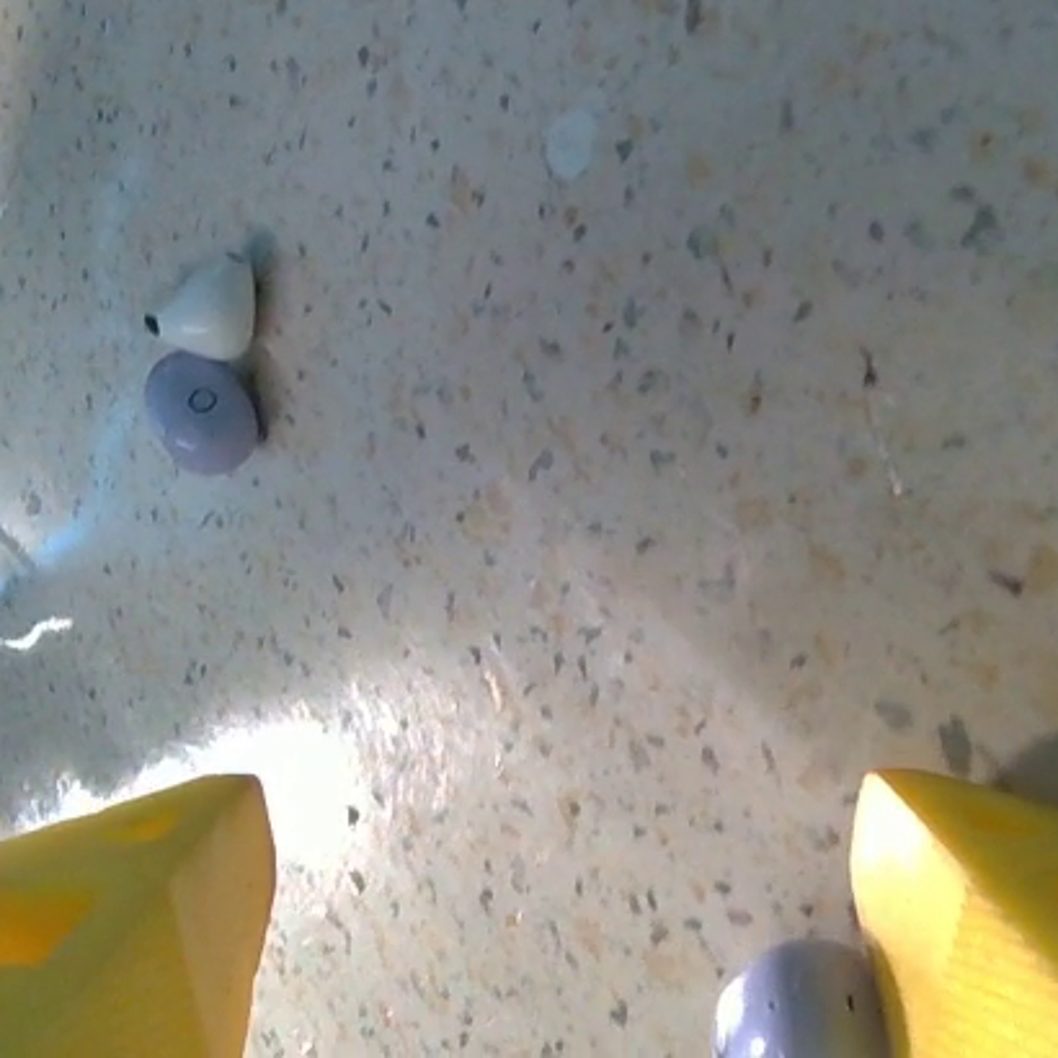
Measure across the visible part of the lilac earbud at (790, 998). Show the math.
True size ≈ 1.5 cm
Endpoints: (721, 998), (876, 998)
Apparent size = 876 - 721 = 155 px
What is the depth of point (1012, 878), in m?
0.069
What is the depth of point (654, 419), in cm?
10.8
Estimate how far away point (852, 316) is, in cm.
9.1
